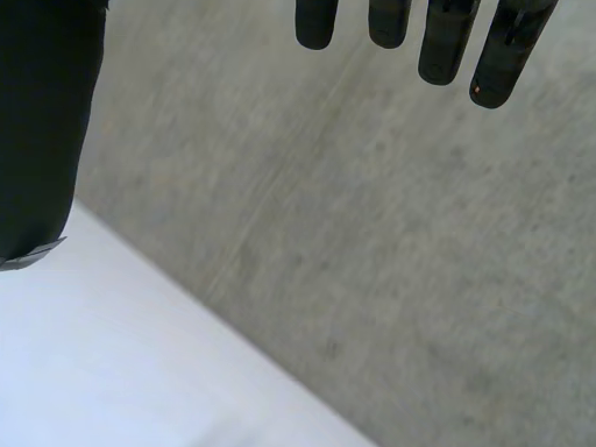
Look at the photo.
[INFO] point [318, 262] depth from viewpoint (centimeters): 68.0
[INFO] direct distance point [295, 189]–point [259, 357] (centimeters): 25.6
[INFO] depth of point [397, 120] (centimeters): 64.6
[INFO] dist point [397, 120] to point [318, 262] (centimeters): 23.4
[INFO] point [204, 310] range from camera (centimeters): 72.0
[INFO] point [218, 78] observed depth (centimeters): 73.2
[INFO] estimated depth of point [238, 186] (centimeters): 72.0
[INFO] point [295, 189] z-depth (centimeters): 69.1
